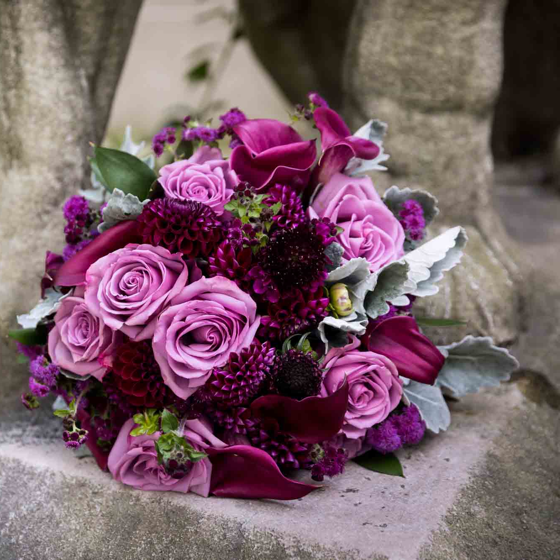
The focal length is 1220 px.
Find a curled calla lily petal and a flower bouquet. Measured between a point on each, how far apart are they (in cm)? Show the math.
Curled calla lily petal: pixel (251, 475), depth ≈ 68.6 cm
Flower bouquet: pixel (245, 312), depth ≈ 67.9 cm
Offset in the image plane ≈ 9.2 cm
Depth offset = 68.6 - 67.9 = 0.7 cm
Straight-line distance = √(offset in the image plane² + depth offset²) = √(9.2² + 0.7²) = 9.2 cm
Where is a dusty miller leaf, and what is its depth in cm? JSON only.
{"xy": [474, 366], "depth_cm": 76.3}
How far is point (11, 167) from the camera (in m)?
0.868
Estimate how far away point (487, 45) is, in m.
0.862
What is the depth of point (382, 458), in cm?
72.0
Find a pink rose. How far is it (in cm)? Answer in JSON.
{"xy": [202, 332], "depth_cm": 67.4}
